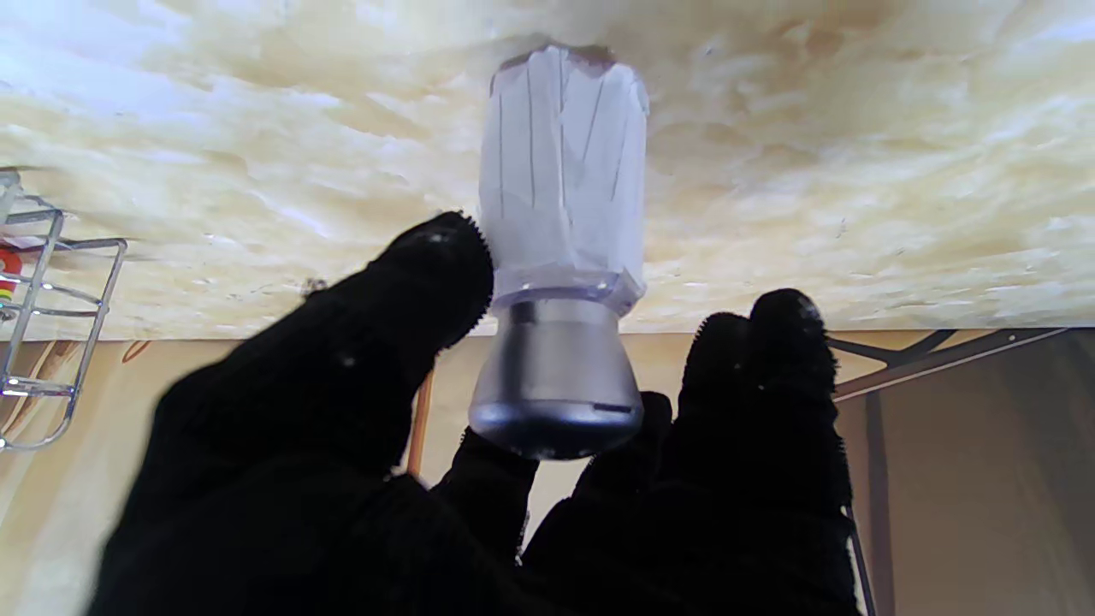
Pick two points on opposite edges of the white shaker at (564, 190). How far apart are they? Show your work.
Physical size ~ 9.2 cm
Edges: (554, 459), (570, 46)
Size in pixels = sqrt((570 - 554)**2 + (459 - 46)**2) = 413 px
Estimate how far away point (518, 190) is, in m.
0.10
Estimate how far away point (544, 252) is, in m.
0.09
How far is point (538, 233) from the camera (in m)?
0.10
